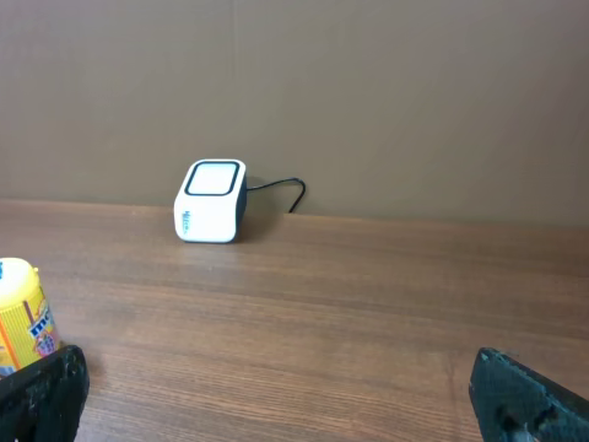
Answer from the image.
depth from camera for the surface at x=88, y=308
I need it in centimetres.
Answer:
Seen from the camera, the surface at x=88, y=308 lies at a depth of 43.1 centimetres.
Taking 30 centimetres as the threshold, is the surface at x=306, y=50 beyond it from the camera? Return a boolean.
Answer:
true
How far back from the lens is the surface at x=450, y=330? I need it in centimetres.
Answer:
The distance from the camera to the surface at x=450, y=330 is 39.3 centimetres.
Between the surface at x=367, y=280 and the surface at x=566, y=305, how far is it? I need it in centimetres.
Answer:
Taking depth into account, the surface at x=566, y=305 and the surface at x=367, y=280 are 20.7 centimetres apart.
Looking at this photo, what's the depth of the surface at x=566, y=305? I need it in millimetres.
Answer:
The surface at x=566, y=305 has a depth from the camera of 428 millimetres.
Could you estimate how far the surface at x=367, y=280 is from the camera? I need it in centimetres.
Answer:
From the lens, the surface at x=367, y=280 is about 47.6 centimetres away.
